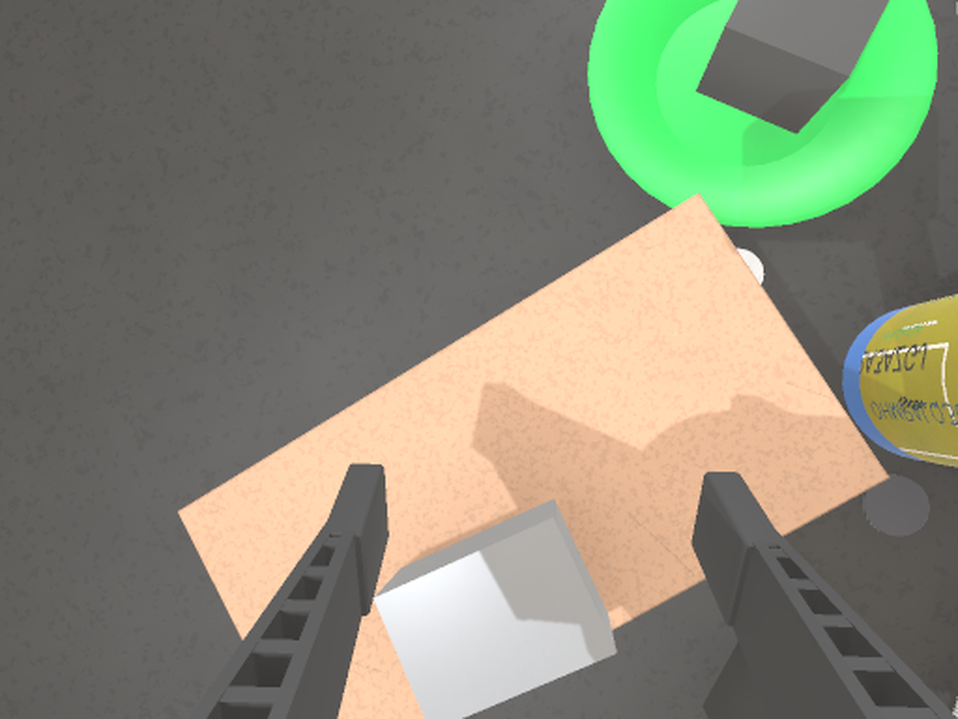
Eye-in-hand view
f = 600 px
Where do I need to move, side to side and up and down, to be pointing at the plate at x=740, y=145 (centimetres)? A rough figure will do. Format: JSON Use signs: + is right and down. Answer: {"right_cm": 10, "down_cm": -6}
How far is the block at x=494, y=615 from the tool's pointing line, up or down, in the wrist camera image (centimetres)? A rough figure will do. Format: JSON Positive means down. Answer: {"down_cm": 5}
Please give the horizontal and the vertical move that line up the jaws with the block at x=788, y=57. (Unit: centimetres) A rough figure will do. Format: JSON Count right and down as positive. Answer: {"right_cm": 10, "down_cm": -10}
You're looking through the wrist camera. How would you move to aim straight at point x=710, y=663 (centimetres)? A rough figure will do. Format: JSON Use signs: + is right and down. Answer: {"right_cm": 8, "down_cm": 14}
